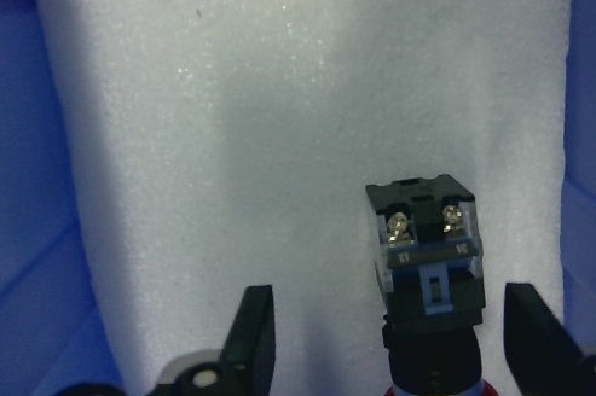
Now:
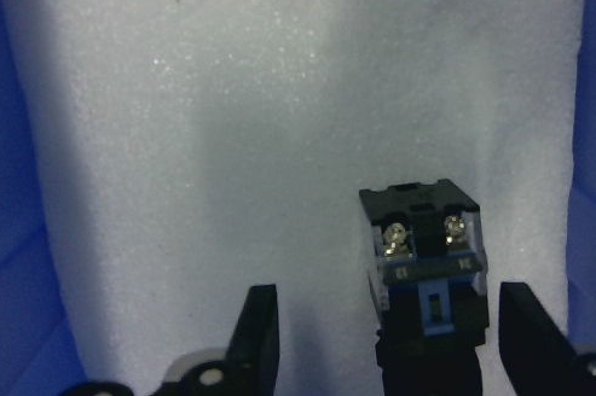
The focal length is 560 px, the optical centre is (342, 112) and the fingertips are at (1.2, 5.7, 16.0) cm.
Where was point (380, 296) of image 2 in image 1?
[385, 280]
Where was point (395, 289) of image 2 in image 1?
[399, 272]
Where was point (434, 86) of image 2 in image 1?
[433, 88]
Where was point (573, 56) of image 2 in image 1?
[562, 59]
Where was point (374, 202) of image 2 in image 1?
[378, 193]
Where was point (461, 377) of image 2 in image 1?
[460, 356]
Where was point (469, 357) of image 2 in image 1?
[468, 337]
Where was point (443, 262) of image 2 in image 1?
[442, 248]
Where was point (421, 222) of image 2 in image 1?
[421, 211]
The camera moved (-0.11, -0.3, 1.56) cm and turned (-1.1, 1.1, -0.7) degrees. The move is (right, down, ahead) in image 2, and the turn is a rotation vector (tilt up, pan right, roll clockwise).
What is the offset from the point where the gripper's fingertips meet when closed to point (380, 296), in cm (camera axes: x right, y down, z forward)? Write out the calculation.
Same point in image 1: (385, 280)
Lens distortion: small
Corrected for the turn = (385, 280) rotated by (1.1, -1.1, 0.7) degrees = (372, 269)
Parallax in y = 269 − 296 = -27 px
Pixels from centre = 269 − 112 = 157 px
Depth = (focal length × move down − pixels from centre × move ahead) / parallax = (560 × (-0.3) − 157 × 1.56) / (-27) = (-168 − 244.92) / (-27) = -412.92 / (-27) = 15.3 cm
Right of the camera = (x − centre x) × depth / focal length = (380 − 342) × 15.3 / 560 = 1.0 cm
Down from the camera = (y − centre y) × depth / focal length = (296 − 112) × 15.3 / 560 = 5.0 cm
From the fingertips = (right, down, depth) − fingertips = (1.0, 5.0, 15.3) − (1.2, 5.7, 16.0) = (-0.2, -0.7, -0.7) cm
Would the fingertips close on that exact spot? yes
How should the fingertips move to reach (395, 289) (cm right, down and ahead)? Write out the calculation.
Same point in image 1: (399, 272)
Lens distortion: small
Corrected for the turn = (399, 272) rotated by (1.1, -1.1, 0.7) degrees = (386, 261)
Parallax in y = 261 − 289 = -28 px
Pixels from centre = 261 − 112 = 149 px
Depth = (focal length × move down − pixels from centre × move ahead) / parallax = (560 × (-0.3) − 149 × 1.56) / (-28) = (-168 − 232.44) / (-28) = -400.44 / (-28) = 14.3 cm
Right of the camera = (x − centre x) × depth / focal length = (395 − 342) × 14.3 / 560 = 1.4 cm
Down from the camera = (y − centre y) × depth / focal length = (289 − 112) × 14.3 / 560 = 4.5 cm
From the fingertips = (right, down, depth) − fingertips = (1.4, 4.5, 14.3) − (1.2, 5.7, 16.0) = (0.2, -1.2, -1.7) cm
Would the fingertips close on that exact spot? maybe
